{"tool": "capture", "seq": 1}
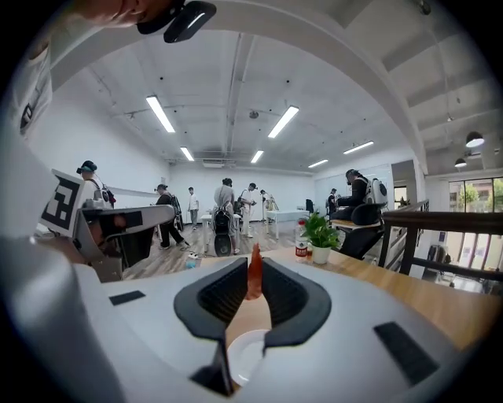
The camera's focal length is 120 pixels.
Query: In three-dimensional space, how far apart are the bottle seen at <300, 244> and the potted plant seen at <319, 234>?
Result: roughly 11 cm
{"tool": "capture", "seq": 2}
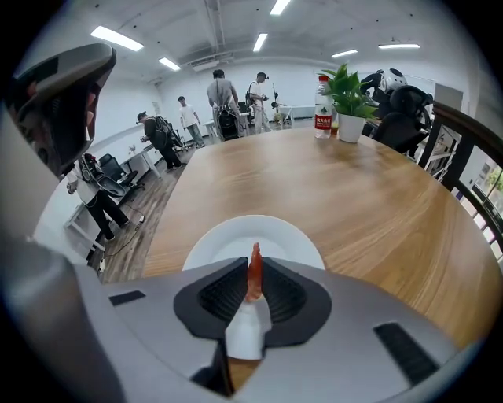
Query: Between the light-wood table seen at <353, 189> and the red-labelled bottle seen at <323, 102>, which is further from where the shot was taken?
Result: the red-labelled bottle
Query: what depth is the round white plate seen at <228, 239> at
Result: roughly 14 cm
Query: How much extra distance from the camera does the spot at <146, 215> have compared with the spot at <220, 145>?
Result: roughly 93 cm
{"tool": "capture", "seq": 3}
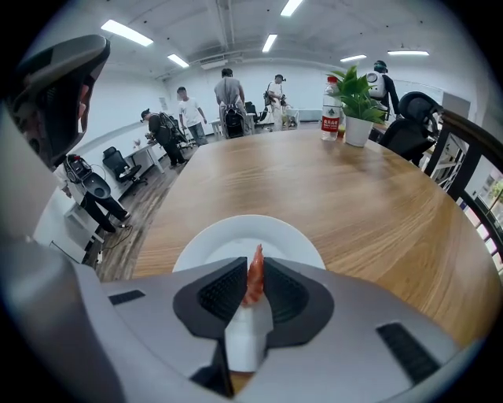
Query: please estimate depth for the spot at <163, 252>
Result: roughly 13 cm
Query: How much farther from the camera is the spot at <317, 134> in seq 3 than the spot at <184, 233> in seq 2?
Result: 27 cm
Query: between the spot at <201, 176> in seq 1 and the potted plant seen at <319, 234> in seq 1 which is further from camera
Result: the spot at <201, 176> in seq 1
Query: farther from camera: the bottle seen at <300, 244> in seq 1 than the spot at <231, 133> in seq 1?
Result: no
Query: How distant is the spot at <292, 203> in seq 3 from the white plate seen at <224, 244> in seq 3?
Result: roughly 11 cm
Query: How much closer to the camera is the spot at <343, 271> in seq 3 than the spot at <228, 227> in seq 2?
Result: 5 cm
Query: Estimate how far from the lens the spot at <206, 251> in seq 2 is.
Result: roughly 13 cm
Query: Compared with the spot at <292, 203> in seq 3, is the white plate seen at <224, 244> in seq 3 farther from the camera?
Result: no
